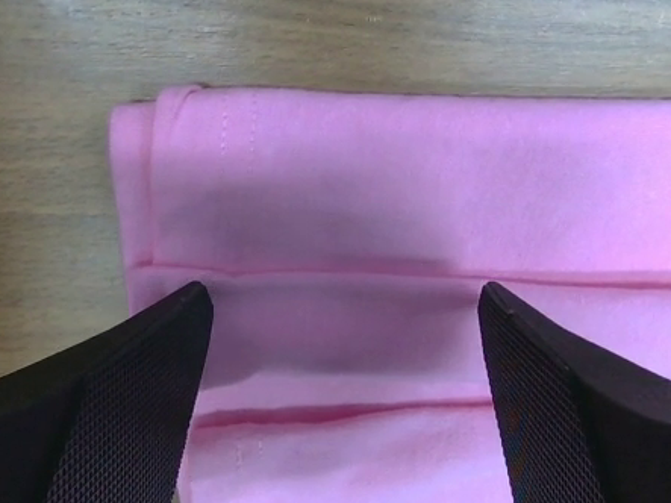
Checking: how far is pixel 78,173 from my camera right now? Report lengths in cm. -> 15.0 centimetres
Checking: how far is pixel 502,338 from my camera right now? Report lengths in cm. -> 12.7 centimetres
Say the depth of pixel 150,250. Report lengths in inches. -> 6.0 inches
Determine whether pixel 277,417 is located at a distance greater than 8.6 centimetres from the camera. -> yes
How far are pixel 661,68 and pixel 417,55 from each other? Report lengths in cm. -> 6.5 centimetres
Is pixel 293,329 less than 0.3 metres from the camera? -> yes
